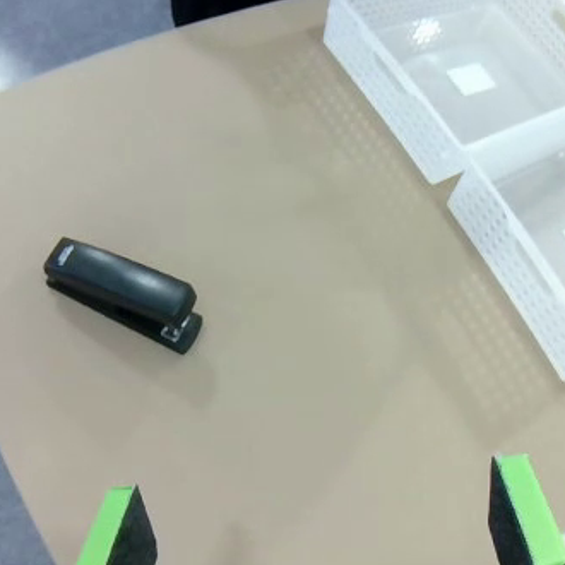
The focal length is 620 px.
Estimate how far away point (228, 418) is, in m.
0.444
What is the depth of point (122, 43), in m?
1.715
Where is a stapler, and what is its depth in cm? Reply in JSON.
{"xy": [124, 293], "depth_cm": 40.6}
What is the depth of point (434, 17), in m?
0.638
